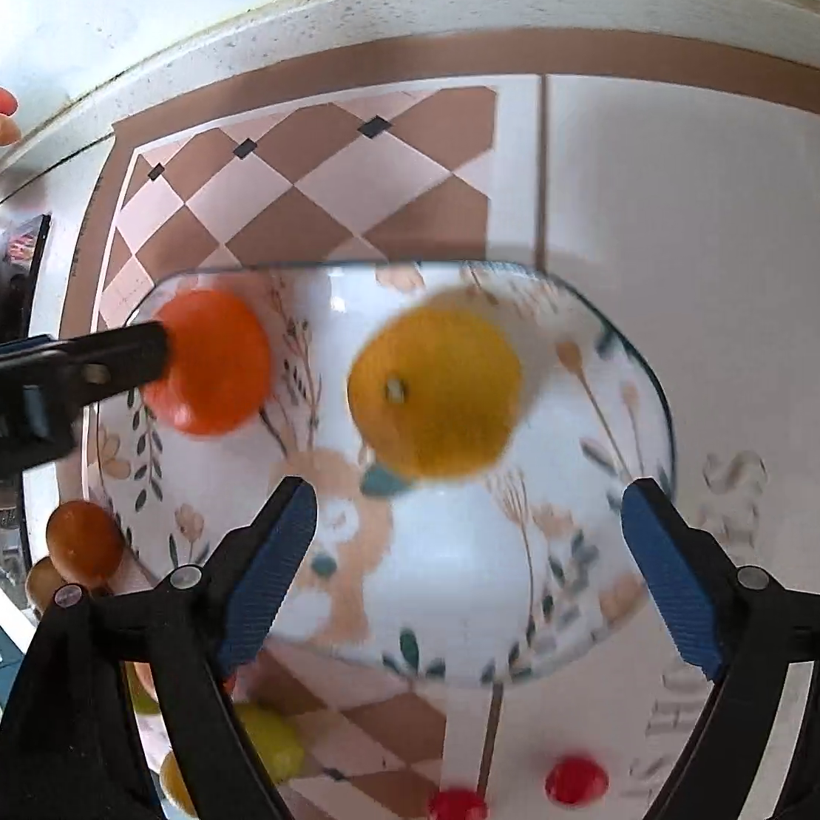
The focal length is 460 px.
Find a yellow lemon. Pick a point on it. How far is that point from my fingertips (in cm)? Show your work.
Where the fingertips would meet: pixel (471, 487), depth ≈ 12.9 cm
Yellow lemon: pixel (435, 381), depth ≈ 12.5 cm
Forward = object depth - fingertip depth = 12.5 - 12.9 = -0.4 cm
Right of the fingertips ≈ -1.0 cm
Down from the fingertips ≈ -3.1 cm
Straight-line distance = sqrt(forward^2 + right^2 + down^2) = sqrt((-0.4)^2 + (-1.0)^2 + (-3.1)^2) = 3.3 cm
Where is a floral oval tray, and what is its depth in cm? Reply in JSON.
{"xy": [489, 577], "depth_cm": 16.8}
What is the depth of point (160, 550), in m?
0.19
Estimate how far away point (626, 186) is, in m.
0.18
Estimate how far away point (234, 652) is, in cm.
6.2
